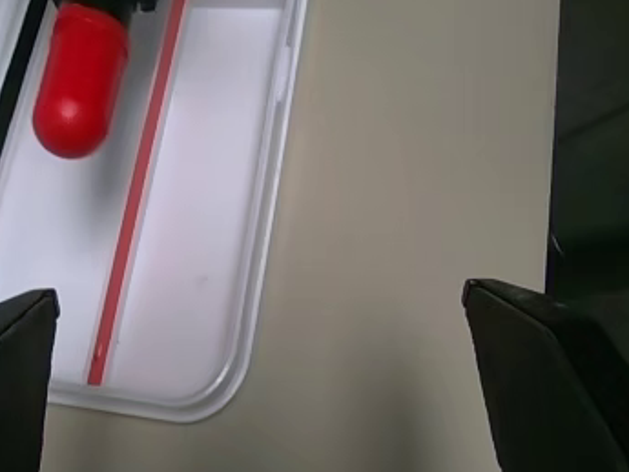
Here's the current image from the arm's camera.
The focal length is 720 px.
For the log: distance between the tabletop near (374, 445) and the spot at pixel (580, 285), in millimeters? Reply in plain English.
Between the tabletop near (374, 445) and the spot at pixel (580, 285), the distance is 304 mm.
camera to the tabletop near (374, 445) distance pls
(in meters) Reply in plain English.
From where the picture was taken, the tabletop near (374, 445) is about 0.178 m away.
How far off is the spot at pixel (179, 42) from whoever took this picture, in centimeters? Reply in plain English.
Seen from the camera, the spot at pixel (179, 42) lies at a depth of 22.4 cm.
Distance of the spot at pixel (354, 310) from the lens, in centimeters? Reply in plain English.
The spot at pixel (354, 310) lies at roughly 19.2 cm from the camera.
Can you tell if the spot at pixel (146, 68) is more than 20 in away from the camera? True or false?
false
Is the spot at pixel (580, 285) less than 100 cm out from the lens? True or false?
true
